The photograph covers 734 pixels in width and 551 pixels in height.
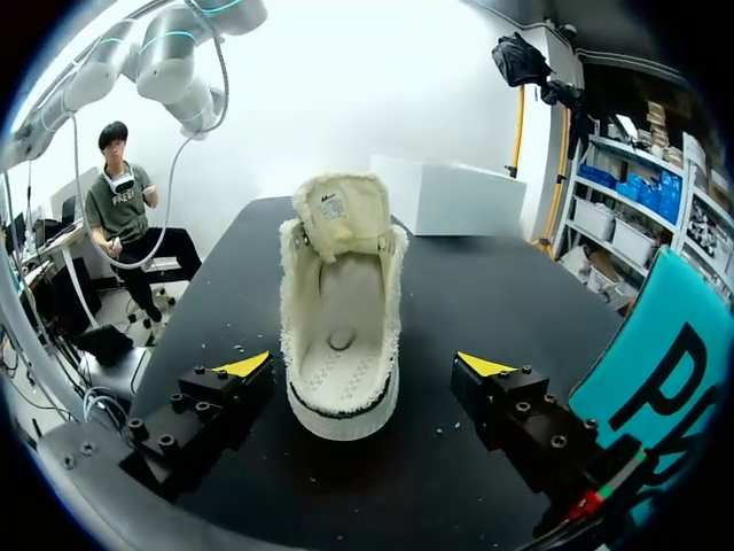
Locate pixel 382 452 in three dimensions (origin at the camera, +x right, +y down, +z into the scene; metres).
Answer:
(0.010, 0.115, 0.123)

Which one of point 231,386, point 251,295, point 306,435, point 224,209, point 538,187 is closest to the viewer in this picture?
point 231,386

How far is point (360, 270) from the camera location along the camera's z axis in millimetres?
228

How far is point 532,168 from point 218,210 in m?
2.644

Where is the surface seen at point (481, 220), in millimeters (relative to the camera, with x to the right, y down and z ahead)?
(248, -112, 478)

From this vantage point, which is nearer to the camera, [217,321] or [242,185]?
[217,321]

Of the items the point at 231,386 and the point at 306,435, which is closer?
the point at 231,386

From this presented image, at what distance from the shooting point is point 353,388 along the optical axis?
0.155 meters

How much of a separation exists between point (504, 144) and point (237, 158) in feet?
6.677

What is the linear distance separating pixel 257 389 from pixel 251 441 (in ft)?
0.244

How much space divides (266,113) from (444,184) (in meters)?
1.378

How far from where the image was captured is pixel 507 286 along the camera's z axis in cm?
31.2

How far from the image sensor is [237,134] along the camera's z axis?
1.205 meters

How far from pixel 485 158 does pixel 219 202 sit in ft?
6.664

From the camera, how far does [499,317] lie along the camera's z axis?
25.0 cm

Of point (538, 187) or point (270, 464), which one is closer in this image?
point (270, 464)

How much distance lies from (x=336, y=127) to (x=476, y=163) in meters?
1.100

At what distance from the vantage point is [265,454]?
11.2 centimetres

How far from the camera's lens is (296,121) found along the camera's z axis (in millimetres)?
1266

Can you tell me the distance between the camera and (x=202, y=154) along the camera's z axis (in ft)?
3.931

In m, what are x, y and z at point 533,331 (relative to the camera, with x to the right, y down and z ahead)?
(0.194, 0.068, 0.227)

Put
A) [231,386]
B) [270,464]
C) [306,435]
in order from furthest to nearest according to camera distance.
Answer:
[306,435], [270,464], [231,386]

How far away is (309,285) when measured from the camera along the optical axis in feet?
0.666
